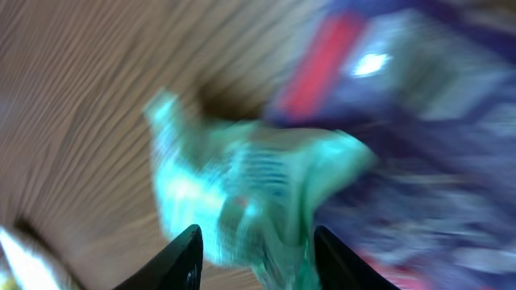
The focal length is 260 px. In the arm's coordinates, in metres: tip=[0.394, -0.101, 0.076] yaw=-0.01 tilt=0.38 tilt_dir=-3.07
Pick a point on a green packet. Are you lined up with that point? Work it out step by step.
Green packet: at (246, 176)
Where the gripper would land: (292, 170)
Offset right in the image: about -0.024 m
Offset up in the image: about -0.007 m
Image right, in the arm's axes = (cos(yaw), sin(yaw)) = (cos(-0.01), sin(-0.01)) = (1.000, -0.010)
Image up, in the arm's axes = (-sin(yaw), cos(yaw)) = (0.010, 1.000)
Move = offset right * image right + offset up * image up = -0.024 * (1.000, -0.010) + (-0.007) * (0.010, 1.000) = (-0.024, -0.007) m
New position = tip + move = (0.394, -0.101) + (-0.024, -0.007) = (0.370, -0.108) m
Length of the move = sqrt((-0.024)^2 + (-0.007)^2) = 0.025 m
Lined up (within 0.02 m)? 0.025 >= 0.02, so no
